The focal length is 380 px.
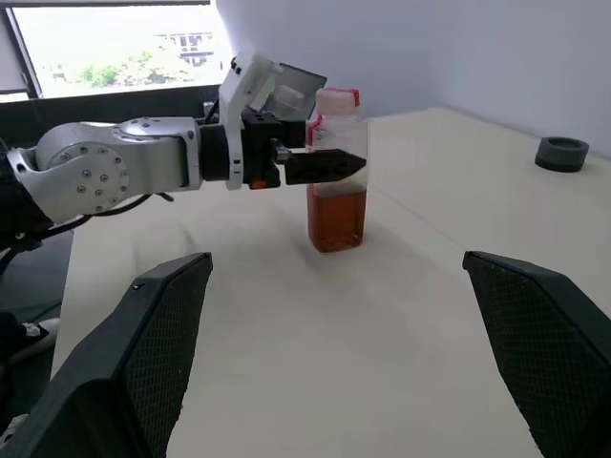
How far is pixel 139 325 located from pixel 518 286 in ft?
0.246

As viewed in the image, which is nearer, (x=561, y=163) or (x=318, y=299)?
(x=318, y=299)

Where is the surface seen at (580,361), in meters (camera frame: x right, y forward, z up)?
(0.046, 0.062, -0.022)

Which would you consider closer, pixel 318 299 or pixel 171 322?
pixel 171 322

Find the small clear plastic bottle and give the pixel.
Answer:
(337, 215)

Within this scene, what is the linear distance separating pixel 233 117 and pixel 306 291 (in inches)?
6.06

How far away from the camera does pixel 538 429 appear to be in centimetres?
7.2

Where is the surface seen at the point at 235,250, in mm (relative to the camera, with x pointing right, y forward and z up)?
(-67, 379, -20)

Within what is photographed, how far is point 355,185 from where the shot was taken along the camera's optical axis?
0.340 metres

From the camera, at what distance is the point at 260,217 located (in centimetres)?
43.2

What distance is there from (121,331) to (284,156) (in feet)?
0.808

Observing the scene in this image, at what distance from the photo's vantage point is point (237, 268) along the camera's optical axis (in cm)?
35.4

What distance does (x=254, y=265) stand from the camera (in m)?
0.356

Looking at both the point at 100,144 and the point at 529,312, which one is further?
the point at 100,144

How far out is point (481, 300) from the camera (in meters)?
0.095

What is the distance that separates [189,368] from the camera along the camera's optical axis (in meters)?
0.083

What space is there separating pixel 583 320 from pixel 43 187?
28.8 centimetres

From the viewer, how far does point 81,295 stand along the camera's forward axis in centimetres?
33.5
